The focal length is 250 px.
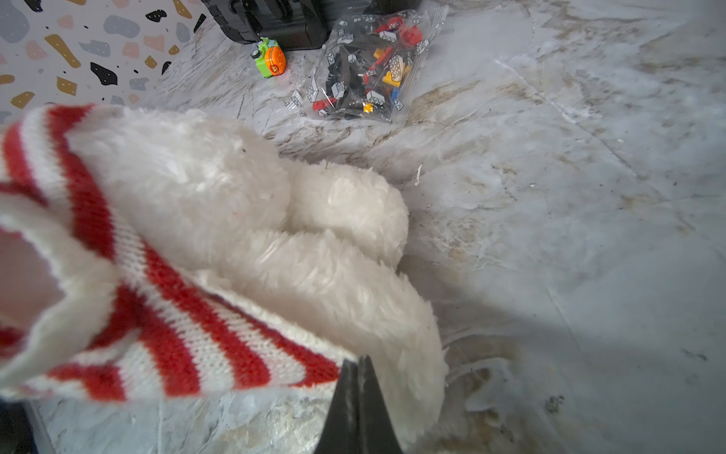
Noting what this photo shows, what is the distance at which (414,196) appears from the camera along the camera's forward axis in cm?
19.0

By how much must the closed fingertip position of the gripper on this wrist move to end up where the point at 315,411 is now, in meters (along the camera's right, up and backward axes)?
(-0.024, -0.056, -0.061)

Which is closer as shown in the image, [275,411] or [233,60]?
[275,411]

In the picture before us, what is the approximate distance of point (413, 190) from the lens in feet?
0.63

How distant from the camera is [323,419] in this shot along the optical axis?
15.2 centimetres

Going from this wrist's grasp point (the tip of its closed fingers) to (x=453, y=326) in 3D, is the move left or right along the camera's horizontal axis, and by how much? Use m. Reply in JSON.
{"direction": "right", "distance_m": 0.056}

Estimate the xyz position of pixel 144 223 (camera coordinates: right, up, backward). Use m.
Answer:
(-0.076, 0.000, -0.091)

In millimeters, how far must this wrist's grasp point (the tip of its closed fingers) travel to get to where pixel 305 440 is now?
94

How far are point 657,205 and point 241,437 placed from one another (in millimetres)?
272

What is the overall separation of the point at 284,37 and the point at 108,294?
36.8 centimetres

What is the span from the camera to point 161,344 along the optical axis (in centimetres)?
8.2

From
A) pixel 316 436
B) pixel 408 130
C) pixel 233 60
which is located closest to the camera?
pixel 316 436

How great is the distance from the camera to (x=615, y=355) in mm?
117

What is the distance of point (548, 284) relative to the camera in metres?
0.14

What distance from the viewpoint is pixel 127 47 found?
1.770 ft

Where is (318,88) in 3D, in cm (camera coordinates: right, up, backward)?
(-3.6, 11.7, -23.6)

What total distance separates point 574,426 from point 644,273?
0.250 ft

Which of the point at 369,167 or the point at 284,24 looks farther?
the point at 284,24

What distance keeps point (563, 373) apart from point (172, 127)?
0.20 m

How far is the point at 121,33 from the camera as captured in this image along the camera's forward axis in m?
0.53

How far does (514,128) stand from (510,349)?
13.8 centimetres

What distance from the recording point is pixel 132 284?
3.16 inches

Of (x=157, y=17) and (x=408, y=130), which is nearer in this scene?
(x=408, y=130)

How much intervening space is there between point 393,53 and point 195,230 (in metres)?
0.22

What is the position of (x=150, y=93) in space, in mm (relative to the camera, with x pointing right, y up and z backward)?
(-424, 251, -523)

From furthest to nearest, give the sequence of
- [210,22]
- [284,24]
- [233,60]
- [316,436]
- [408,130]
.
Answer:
[210,22]
[233,60]
[284,24]
[408,130]
[316,436]

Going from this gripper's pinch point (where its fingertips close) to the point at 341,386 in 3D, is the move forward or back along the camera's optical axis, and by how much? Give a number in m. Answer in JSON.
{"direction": "back", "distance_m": 0.018}
